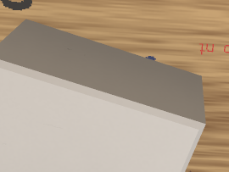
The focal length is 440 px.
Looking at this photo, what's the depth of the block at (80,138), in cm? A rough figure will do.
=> Depth: 10 centimeters.
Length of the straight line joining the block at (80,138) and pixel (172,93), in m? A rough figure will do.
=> My estimate is 0.02 meters.
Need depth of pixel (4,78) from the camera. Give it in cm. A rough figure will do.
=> It's roughly 9 centimeters from the lens.
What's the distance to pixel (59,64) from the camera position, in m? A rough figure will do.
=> The camera is 0.10 meters from pixel (59,64).
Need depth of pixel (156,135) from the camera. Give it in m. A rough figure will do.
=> The depth is 0.10 meters.
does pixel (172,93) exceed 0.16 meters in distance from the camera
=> no
